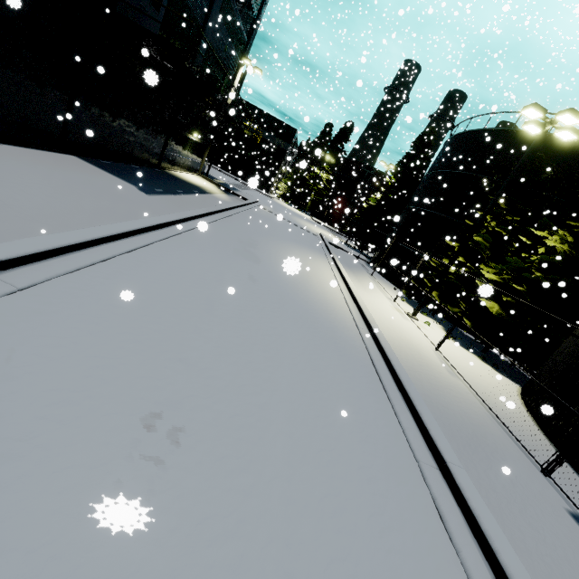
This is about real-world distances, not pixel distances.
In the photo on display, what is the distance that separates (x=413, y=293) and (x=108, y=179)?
18.2 meters

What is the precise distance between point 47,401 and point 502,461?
317 inches

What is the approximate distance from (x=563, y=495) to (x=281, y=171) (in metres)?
58.1

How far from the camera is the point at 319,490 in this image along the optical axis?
344cm

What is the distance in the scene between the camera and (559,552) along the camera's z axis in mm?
4453

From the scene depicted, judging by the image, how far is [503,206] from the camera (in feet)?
51.8

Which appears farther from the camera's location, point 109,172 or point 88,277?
point 109,172

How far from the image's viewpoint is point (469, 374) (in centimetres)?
1058

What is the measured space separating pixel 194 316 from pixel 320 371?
275cm

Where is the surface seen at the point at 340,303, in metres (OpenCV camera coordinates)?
(1.98, 0.54, 11.20)

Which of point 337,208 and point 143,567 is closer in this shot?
point 143,567

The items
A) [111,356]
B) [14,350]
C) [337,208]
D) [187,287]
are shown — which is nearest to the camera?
[14,350]

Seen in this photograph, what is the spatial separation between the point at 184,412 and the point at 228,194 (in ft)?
81.9

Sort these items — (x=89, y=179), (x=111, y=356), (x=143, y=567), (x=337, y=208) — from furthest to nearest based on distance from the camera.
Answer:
(x=337, y=208), (x=89, y=179), (x=111, y=356), (x=143, y=567)

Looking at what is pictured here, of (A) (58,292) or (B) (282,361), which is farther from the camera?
(B) (282,361)

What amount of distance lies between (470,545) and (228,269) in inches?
297

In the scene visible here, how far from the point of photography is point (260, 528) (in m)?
2.78

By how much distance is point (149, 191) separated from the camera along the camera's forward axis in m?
12.4

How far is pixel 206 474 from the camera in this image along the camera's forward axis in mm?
2994

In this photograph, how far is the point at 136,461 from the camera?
2779 millimetres

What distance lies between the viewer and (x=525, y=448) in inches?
271

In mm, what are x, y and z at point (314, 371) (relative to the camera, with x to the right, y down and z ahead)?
(499, 1643, 5809)

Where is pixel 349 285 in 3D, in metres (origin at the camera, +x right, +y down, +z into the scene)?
(2.83, -0.19, 13.63)
